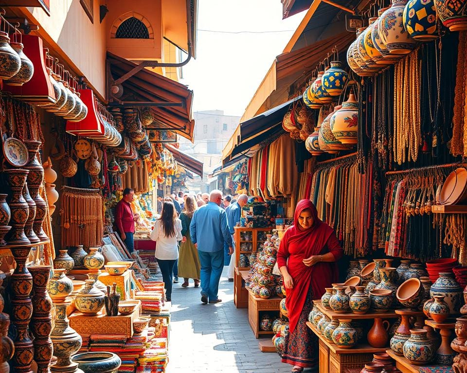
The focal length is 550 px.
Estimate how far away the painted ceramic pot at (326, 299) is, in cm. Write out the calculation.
Opposite edges: (329, 287), (325, 308)
True span ≈ 16.6 cm
Span in pixels = √((329 − 325)² + (308 − 287)²) = 21 px
Distance = focal length × true span ÷ span in pixels = 550 × 16.6 ÷ 21 = 434.8 cm
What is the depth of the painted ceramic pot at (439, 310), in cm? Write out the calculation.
Opposite edges: (439, 295), (439, 322)
True span ≈ 15.3 cm
Span in pixels = 322 − 295 = 27 px
Distance = focal length × true span ÷ span in pixels = 550 × 15.3 ÷ 27 = 311.7 cm
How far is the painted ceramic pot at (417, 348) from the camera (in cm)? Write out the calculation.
Opposite edges: (417, 328), (417, 364)
True span ≈ 20.6 cm
Span in pixels = 364 − 328 = 36 px
Distance = focal length × true span ÷ span in pixels = 550 × 20.6 ÷ 36 = 314.7 cm
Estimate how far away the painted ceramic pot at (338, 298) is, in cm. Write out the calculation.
Opposite edges: (338, 285), (338, 312)
True span ≈ 20.0 cm
Span in pixels = 312 − 285 = 27 px
Distance = focal length × true span ÷ span in pixels = 550 × 20.0 ÷ 27 = 407.4 cm
